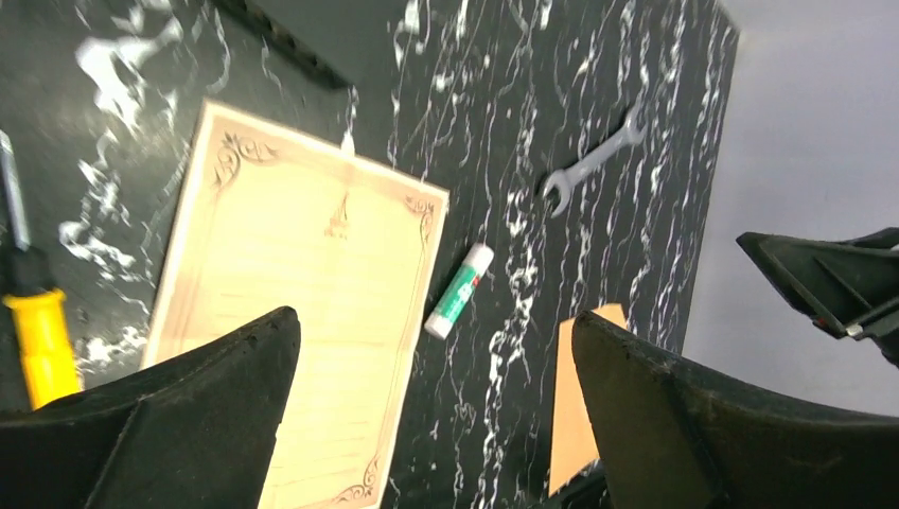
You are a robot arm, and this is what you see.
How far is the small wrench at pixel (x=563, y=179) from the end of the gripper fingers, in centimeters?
The gap is 34.4 cm.

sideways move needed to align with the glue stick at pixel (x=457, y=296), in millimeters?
15 mm right or so.

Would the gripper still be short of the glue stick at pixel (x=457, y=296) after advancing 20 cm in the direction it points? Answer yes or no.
No.

